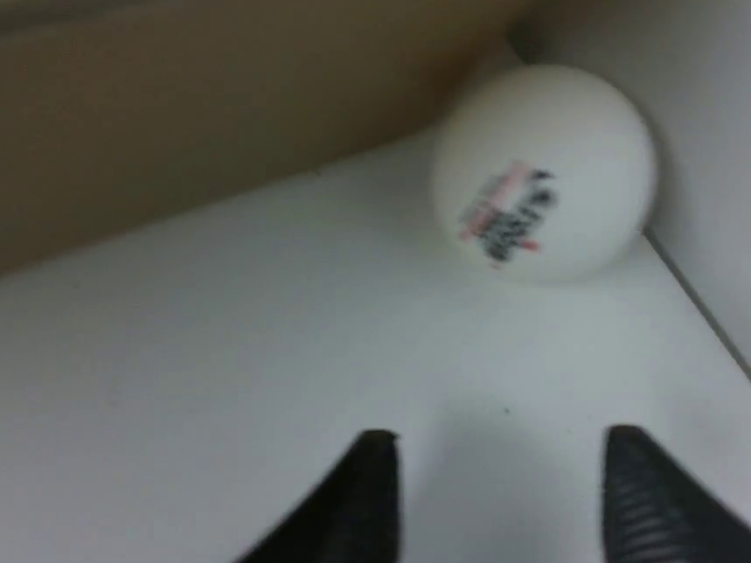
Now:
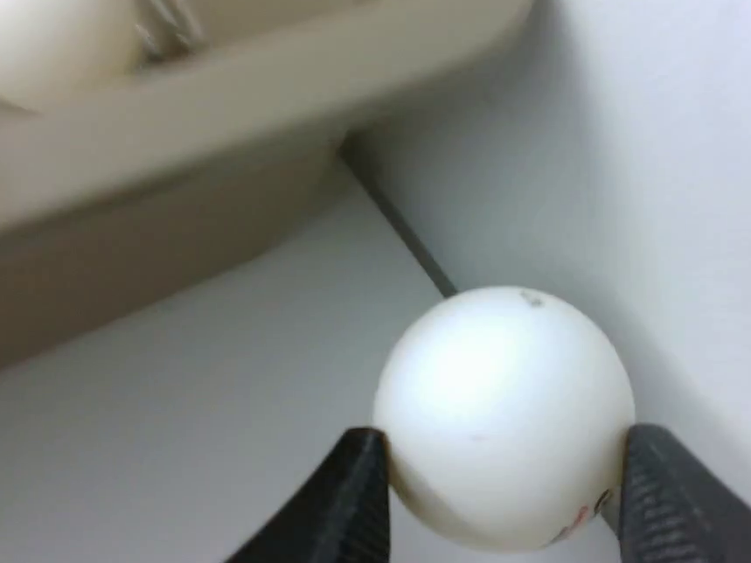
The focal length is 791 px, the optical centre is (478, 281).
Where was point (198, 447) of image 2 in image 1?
[334, 336]
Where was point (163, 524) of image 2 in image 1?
[298, 419]
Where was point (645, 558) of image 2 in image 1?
on the gripper
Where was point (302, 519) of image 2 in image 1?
on the gripper
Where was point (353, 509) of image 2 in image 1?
on the gripper
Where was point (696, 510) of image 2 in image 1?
on the gripper
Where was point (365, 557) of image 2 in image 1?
on the gripper
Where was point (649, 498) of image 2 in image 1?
on the gripper
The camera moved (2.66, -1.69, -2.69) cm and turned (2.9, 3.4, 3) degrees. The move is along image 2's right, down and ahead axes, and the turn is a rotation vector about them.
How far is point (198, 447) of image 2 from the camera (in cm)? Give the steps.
Match in image 1: (334, 336)
Lens distortion: small
Corrected for the turn = (334, 336) rotated by (-2.9, -3.4, -3) degrees = (288, 386)
Parallax in x = 288 − 198 = 90 px
Pixels from centre = 288 − 478 = -190 px
Depth = (focal length × move right − pixels from centre × move ahead) / parallax = (791 × 2.66 − (-190) × (-2.69)) / 90 = (2104.06 − 511.1) / 90 = 1592.96 / 90 = 17.7 cm
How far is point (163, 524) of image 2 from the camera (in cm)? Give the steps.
Match in image 1: (298, 419)
Lens distortion: small
Corrected for the turn = (298, 419) rotated by (-2.9, -3.4, -3) degrees = (254, 474)
Parallax in x = 254 − 163 = 91 px
Pixels from centre = 254 − 478 = -224 px
Depth = (focal length × move right − pixels from centre × move ahead) / parallax = (791 × 2.66 − (-224) × (-2.69)) / 91 = (2104.06 − 602.56) / 91 = 1501.5 / 91 = 16.5 cm
